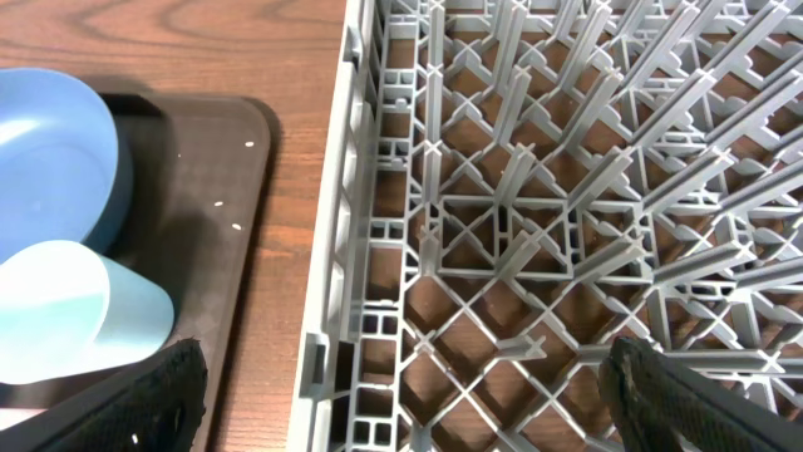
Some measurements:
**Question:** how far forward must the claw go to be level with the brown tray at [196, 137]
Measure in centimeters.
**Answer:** 27.3 cm ahead.

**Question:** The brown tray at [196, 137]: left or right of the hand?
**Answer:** I'm going with left.

